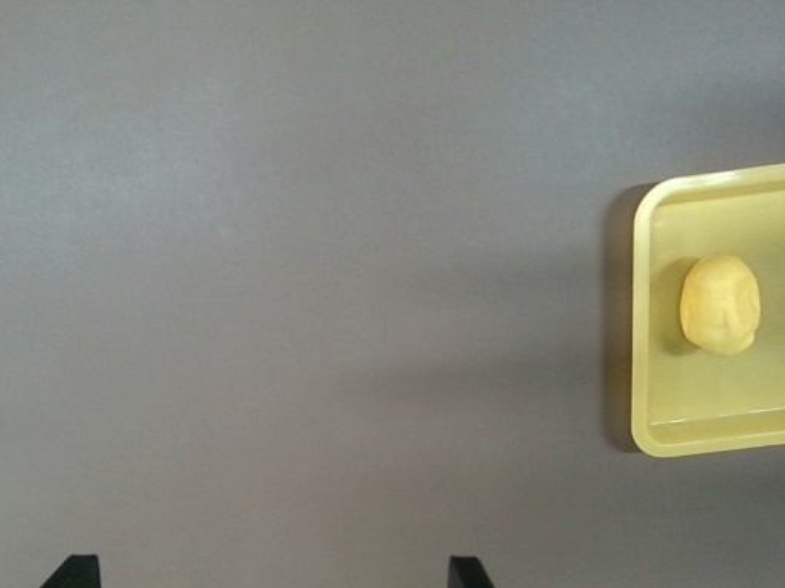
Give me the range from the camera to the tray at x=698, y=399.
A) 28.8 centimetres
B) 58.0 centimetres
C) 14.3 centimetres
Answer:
B) 58.0 centimetres
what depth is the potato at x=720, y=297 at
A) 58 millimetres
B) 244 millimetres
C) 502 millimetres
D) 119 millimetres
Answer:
C) 502 millimetres
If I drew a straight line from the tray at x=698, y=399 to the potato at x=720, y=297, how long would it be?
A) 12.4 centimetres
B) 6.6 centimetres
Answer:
A) 12.4 centimetres
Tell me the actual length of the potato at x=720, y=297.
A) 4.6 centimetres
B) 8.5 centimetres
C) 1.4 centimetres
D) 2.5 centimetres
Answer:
B) 8.5 centimetres
